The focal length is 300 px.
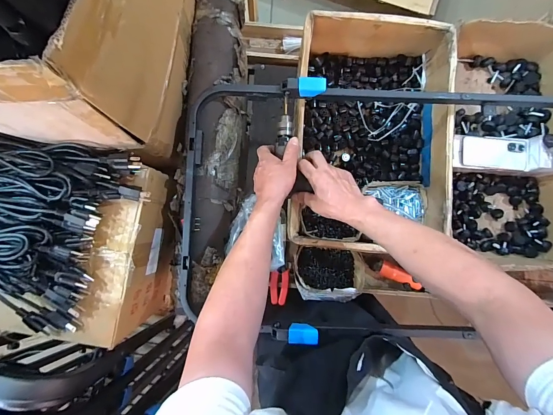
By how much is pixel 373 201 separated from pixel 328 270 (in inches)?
13.03

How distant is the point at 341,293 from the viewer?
759 mm

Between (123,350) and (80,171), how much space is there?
368 millimetres

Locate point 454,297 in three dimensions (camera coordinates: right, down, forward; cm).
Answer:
(24.2, 12.2, 42.2)

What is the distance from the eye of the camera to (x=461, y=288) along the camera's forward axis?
0.414m

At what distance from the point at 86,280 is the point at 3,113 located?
0.299 meters

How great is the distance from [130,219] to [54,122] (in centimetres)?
20.5

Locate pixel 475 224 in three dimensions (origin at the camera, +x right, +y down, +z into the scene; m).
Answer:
(0.526, 0.044, 0.818)

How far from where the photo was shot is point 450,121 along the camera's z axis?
2.217 feet

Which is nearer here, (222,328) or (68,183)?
(222,328)

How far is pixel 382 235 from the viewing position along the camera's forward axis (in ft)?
1.651

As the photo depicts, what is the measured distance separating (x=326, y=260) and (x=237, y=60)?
537 millimetres

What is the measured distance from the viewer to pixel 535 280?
88.4 cm

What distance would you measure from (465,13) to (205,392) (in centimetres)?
200.5

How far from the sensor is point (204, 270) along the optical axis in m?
0.638

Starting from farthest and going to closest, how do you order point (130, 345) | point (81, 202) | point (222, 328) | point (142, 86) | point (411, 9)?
point (411, 9), point (130, 345), point (81, 202), point (142, 86), point (222, 328)

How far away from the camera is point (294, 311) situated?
0.805 meters

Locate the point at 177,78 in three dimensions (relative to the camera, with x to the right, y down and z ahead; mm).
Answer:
(-206, -267, 621)

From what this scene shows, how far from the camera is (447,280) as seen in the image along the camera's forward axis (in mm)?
428

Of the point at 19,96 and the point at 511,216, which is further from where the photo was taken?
the point at 511,216

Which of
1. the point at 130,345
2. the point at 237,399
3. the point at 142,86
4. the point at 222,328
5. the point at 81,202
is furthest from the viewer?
the point at 130,345

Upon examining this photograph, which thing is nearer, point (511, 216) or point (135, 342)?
point (135, 342)

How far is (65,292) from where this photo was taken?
52.6cm
